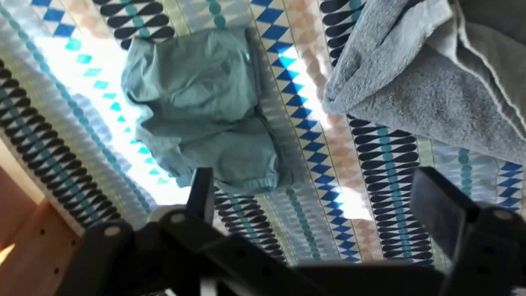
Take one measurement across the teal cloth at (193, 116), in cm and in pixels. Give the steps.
Physical size ~ 20.9 cm
Edge pixels: (135, 129), (258, 103)
Size in pixels = sqrt((258 - 135)**2 + (129 - 103)**2) = 126 px
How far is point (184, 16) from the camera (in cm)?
53.3
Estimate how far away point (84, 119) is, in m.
0.671
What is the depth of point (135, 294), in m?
0.112
